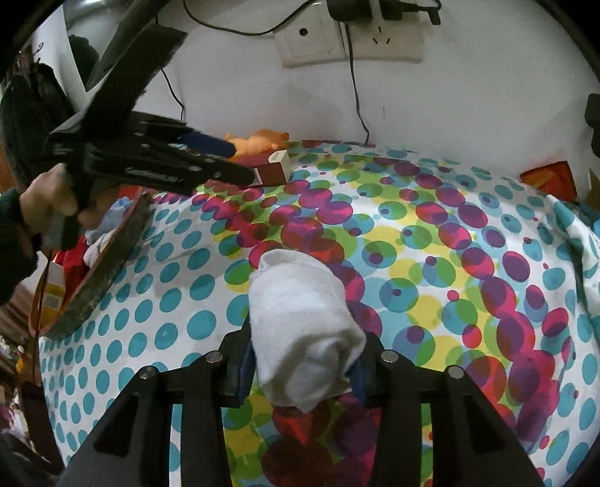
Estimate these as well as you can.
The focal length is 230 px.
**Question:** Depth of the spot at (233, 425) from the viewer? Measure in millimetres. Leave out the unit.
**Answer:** 99

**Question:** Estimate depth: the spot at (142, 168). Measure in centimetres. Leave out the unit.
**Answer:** 10.5

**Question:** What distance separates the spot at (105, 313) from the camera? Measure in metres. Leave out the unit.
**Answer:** 0.178

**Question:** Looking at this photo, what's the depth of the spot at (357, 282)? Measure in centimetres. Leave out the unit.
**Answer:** 14.4

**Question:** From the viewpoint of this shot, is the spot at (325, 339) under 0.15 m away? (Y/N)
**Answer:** Y

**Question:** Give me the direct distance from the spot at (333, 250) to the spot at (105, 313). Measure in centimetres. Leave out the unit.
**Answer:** 24.3

